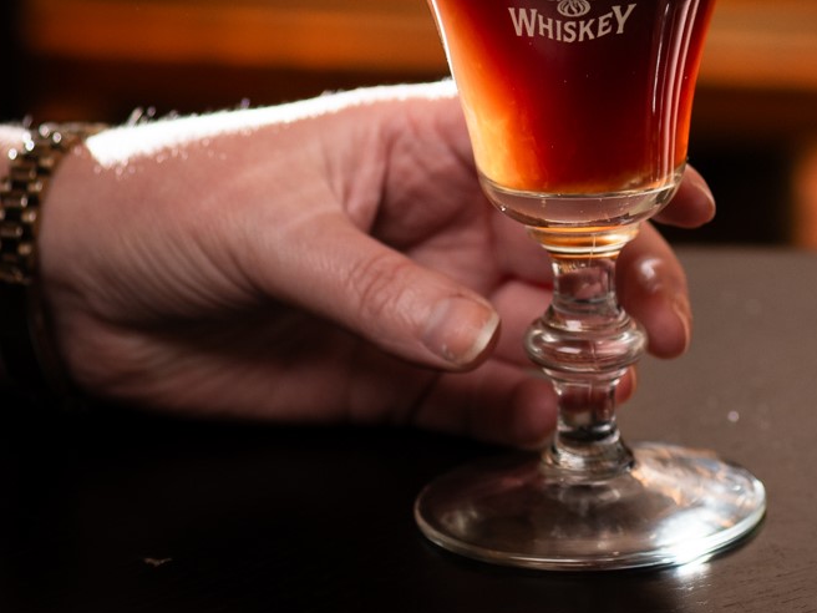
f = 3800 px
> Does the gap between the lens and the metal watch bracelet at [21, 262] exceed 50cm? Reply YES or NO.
YES
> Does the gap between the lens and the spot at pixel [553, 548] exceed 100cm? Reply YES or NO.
NO
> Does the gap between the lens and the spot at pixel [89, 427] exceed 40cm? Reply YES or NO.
YES
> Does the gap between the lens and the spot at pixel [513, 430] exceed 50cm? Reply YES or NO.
YES
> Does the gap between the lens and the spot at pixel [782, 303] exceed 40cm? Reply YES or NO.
YES
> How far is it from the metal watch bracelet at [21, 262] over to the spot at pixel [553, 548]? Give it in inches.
approx. 5.3in
